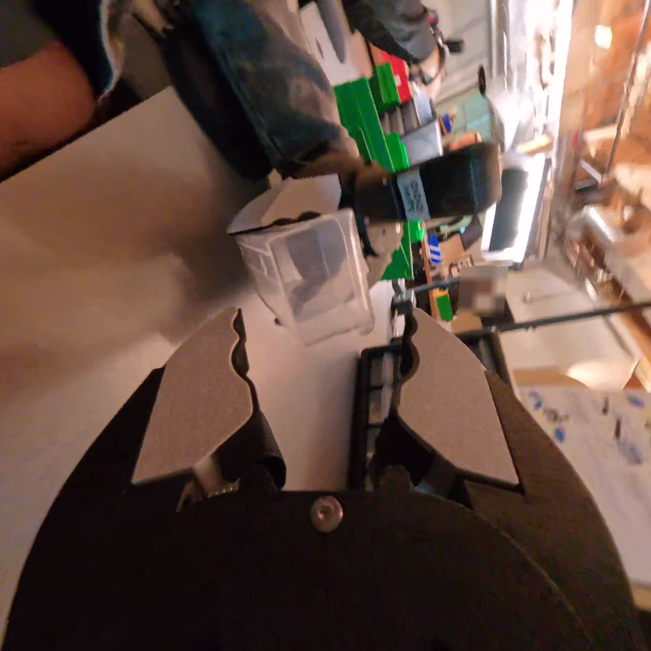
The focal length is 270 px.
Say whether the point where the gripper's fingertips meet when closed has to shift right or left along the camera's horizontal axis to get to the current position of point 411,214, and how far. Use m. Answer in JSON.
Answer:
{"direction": "right", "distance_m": 0.075}

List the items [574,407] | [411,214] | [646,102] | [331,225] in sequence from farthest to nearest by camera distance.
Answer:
[646,102]
[574,407]
[411,214]
[331,225]

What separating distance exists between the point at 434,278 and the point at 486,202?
2.613 meters

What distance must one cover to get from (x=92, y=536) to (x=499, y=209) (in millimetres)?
1010

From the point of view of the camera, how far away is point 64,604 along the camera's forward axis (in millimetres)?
42

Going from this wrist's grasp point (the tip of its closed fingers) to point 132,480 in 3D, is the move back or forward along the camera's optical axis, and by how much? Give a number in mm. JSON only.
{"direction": "back", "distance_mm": 86}

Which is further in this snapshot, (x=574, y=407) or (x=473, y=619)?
(x=574, y=407)

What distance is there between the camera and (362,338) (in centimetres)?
52.2

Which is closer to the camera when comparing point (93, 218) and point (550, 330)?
point (93, 218)

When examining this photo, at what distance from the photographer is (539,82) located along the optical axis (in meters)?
4.778

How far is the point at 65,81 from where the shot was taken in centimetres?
14.7

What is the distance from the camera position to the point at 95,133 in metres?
0.160

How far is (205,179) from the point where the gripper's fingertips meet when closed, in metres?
0.175

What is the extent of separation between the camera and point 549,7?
4234 mm

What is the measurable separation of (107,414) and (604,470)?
66.7 cm

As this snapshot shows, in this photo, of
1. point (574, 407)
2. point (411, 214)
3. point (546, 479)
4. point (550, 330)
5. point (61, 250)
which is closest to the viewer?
point (546, 479)

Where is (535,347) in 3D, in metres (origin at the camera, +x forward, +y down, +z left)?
(4.559, 0.365, -3.500)

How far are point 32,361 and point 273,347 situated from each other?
0.170 meters

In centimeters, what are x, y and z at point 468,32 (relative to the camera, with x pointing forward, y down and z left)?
(482.8, -518.2, -253.2)

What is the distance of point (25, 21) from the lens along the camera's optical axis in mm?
125

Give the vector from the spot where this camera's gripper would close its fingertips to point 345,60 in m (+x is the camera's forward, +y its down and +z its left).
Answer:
(0.622, -0.736, -0.056)

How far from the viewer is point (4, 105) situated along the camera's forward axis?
0.397 feet

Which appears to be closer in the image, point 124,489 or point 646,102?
point 124,489

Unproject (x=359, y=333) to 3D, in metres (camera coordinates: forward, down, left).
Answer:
(0.508, 0.015, -0.064)

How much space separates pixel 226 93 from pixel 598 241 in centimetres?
542.9

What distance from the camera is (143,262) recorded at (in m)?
0.171

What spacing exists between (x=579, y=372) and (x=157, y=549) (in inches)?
231.56
